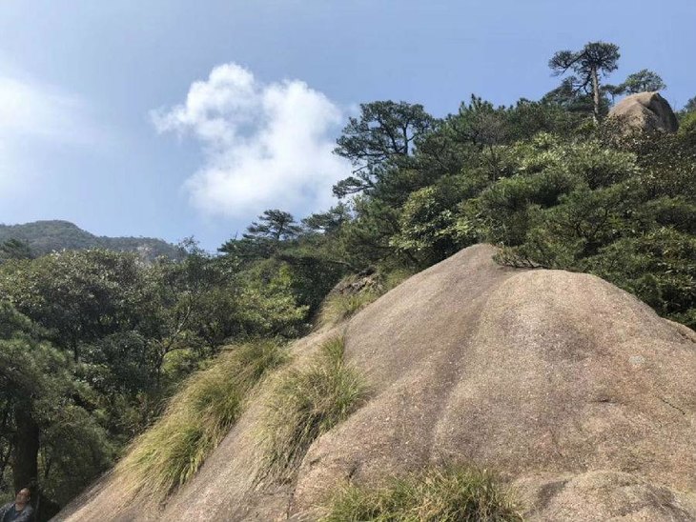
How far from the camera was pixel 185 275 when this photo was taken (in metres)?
20.6

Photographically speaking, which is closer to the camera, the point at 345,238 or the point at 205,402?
the point at 205,402

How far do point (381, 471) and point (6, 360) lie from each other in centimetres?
972

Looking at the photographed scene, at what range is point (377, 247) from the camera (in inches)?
895

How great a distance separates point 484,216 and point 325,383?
30.3 feet

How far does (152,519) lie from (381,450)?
11.0ft

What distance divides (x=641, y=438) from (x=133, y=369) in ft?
45.7

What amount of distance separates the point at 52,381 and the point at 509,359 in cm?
1044

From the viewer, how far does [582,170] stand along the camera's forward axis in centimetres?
1258

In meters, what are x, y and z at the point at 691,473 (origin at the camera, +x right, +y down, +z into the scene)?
(2.79, 1.73, 4.27)

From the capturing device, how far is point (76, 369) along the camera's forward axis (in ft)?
45.2

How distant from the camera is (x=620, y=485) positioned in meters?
4.01

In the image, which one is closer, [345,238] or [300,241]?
[345,238]

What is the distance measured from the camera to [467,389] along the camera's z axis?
5.60 metres

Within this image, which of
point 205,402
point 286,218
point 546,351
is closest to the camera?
point 546,351

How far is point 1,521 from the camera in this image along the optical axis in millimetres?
9578

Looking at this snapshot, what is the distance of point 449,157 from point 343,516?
67.3 ft

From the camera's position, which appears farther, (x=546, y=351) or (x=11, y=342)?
(x=11, y=342)

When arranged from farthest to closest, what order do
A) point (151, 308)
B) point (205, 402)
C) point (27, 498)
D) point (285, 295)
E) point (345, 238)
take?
point (285, 295), point (345, 238), point (151, 308), point (27, 498), point (205, 402)

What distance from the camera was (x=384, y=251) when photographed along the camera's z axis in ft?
75.3

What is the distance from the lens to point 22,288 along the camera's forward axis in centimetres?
1502

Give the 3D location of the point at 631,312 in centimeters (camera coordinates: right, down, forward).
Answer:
(318, 58, 589)

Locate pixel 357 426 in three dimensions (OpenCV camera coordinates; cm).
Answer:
(10, 174, 554)
